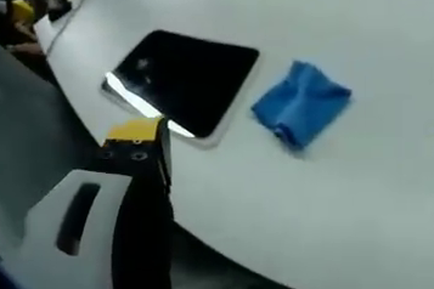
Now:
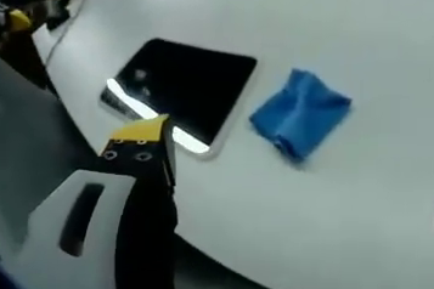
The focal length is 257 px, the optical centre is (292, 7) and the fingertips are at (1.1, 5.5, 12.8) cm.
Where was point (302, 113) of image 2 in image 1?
[302, 102]
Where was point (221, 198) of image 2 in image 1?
[222, 186]
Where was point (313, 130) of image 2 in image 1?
[313, 119]
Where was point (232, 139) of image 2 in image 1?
[233, 128]
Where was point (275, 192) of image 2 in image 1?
[275, 180]
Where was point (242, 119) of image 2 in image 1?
[244, 109]
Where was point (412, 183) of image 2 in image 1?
[413, 176]
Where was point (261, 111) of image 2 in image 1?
[263, 100]
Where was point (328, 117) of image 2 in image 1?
[329, 107]
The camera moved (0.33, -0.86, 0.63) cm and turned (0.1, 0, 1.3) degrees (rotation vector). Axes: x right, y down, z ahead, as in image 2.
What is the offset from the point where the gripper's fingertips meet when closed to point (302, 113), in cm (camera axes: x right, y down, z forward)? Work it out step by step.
Same point in image 1: (302, 102)
Lens distortion: too large to triangulate
Estimated depth: about 24.9 cm
Right of the camera: about 1.0 cm
Down from the camera: about 11.0 cm
Offset = (right, down, depth) - fingertips = (1.0, 11.0, 24.9) - (1.1, 5.5, 12.8) = (-0.1, 5.5, 12.1) cm
Would the fingertips close on that exact spot? no
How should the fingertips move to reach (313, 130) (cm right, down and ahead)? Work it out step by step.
Same point in image 1: (313, 119)
Lens distortion: too large to triangulate
Estimated depth: about 23.8 cm
Right of the camera: about 2.1 cm
Down from the camera: about 12.5 cm
Offset = (right, down, depth) - fingertips = (2.1, 12.5, 23.8) - (1.1, 5.5, 12.8) = (1.0, 7.0, 11.0) cm
Would the fingertips close on that exact spot? no
